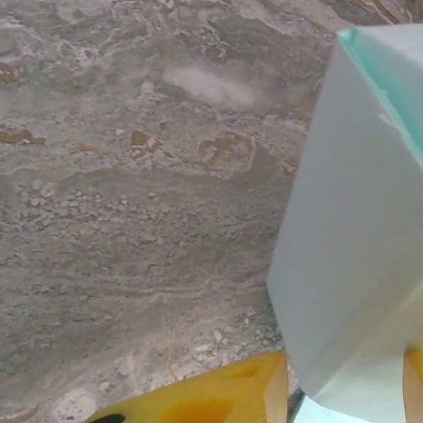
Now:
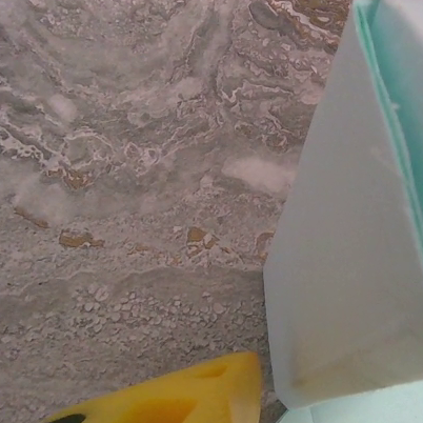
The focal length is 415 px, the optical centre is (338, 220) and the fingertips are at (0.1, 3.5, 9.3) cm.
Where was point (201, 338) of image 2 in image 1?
[149, 233]
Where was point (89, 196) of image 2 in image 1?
[24, 92]
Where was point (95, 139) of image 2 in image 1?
[23, 32]
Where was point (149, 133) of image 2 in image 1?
[83, 31]
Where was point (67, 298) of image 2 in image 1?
[11, 193]
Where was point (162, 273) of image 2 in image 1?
[108, 173]
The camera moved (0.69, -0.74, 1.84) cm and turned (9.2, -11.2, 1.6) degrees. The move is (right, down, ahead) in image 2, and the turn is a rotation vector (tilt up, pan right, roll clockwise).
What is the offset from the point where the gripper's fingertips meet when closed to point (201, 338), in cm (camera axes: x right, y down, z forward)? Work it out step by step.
Match in image 1: (149, 233)
Lens distortion: small
With the camera's turn undone = (149, 233) rotated by (-9.2, 11.2, -1.6) degrees = (239, 302)
Disparity in x = 239 - 201 = 38 px
Pixels from centre = 239 - 338 = -99 px
Depth = (focal length * move right - pixels from centre * move ahead) / disparity = (415 * 0.69 - (-99) * 1.84) / 38 = (286.35 - (-182.16)) / 38 = 468.51 / 38 = 12.3 cm
Right of the camera = (x - centre x) * depth / focal length = (201 - 338) * 12.3 / 415 = -4.1 cm
Down from the camera = (y - centre y) * depth / focal length = (338 - 220) * 12.3 / 415 = 3.5 cm
Offset = (right, down, depth) - fingertips = (-4.1, 3.5, 12.3) - (0.1, 3.5, 9.3) = (-4.2, 0.0, 3.0) cm
Between the fingers? no
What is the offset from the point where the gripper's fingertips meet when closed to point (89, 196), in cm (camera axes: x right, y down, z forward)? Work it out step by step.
Match in image 1: (24, 92)
Lens distortion: small
With the camera's turn undone = (24, 92) rotated by (-9.2, 11.2, -1.6) degrees = (142, 179)
Disparity in x = 142 - 89 = 53 px
Pixels from centre = 142 - 338 = -196 px
Depth = (focal length * move right - pixels from centre * move ahead) / disparity = (415 * 0.69 - (-196) * 1.84) / 53 = (286.35 - (-360.64)) / 53 = 646.99 / 53 = 12.2 cm
Right of the camera = (x - centre x) * depth / focal length = (89 - 338) * 12.2 / 415 = -7.3 cm
Down from the camera = (y - centre y) * depth / focal length = (196 - 220) * 12.2 / 415 = -0.7 cm
Offset = (right, down, depth) - fingertips = (-7.3, -0.7, 12.2) - (0.1, 3.5, 9.3) = (-7.4, -4.2, 2.9) cm
Between the fingers? no
